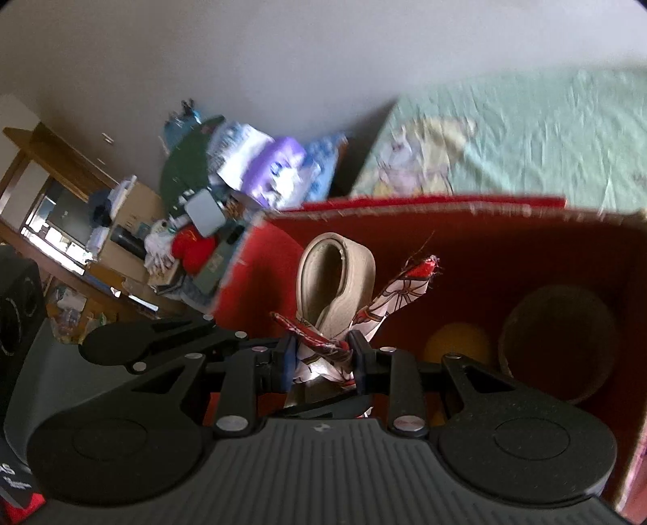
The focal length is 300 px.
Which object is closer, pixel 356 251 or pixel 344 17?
pixel 356 251

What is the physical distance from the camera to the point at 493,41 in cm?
31.8

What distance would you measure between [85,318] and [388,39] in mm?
2712

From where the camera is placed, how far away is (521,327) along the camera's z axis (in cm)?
16.5

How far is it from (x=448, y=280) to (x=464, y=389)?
172 millimetres

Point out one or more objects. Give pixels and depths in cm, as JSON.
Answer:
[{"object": "mint sheet", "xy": [545, 133], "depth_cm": 26.9}, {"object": "brown cardboard roll", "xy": [557, 339], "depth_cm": 17.1}, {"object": "open red box", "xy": [505, 250], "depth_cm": 15.5}, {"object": "yellow ball", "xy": [457, 343], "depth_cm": 18.0}]

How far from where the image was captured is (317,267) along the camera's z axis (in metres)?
0.150

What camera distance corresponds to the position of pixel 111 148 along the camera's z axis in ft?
4.581

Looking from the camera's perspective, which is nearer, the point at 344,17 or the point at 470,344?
the point at 470,344

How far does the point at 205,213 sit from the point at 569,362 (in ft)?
1.968

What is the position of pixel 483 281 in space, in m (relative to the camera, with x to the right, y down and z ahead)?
(0.118, 0.014, 0.200)

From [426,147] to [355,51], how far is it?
0.256 m

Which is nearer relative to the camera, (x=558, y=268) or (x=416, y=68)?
(x=558, y=268)

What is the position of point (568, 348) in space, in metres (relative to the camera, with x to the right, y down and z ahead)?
(0.184, 0.065, 0.162)

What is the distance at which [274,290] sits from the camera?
0.961 feet

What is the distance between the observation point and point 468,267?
19.4cm

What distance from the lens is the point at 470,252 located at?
0.175 m

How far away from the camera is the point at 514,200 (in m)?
0.127
